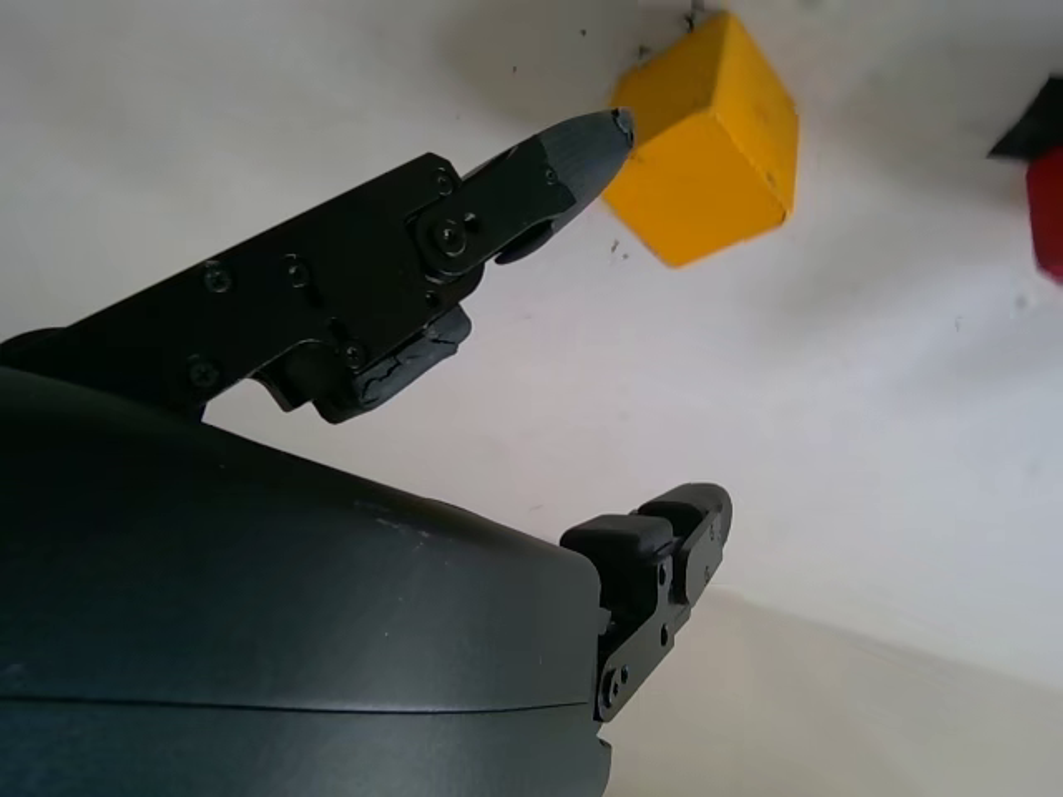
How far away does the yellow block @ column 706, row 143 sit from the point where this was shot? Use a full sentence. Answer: Relative to the camera, the yellow block @ column 706, row 143 sits at a depth of 18.1 cm.
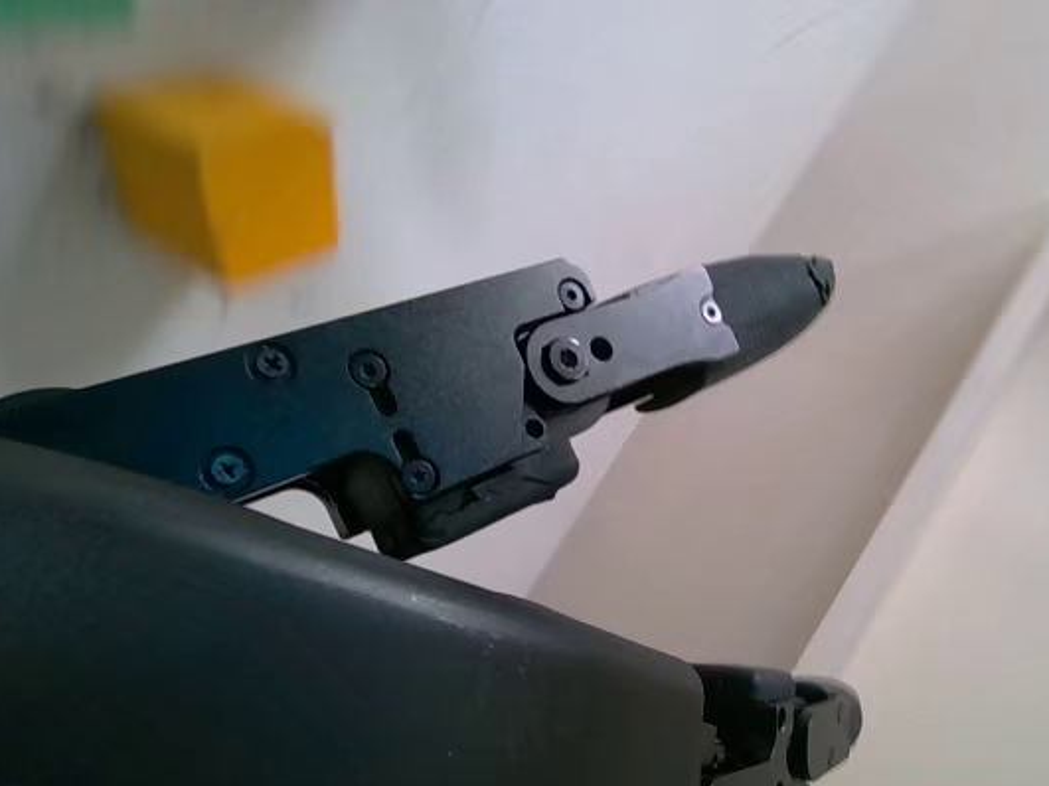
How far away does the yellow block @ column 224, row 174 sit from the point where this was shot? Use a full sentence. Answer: Relative to the camera, the yellow block @ column 224, row 174 sits at a depth of 22.4 cm.
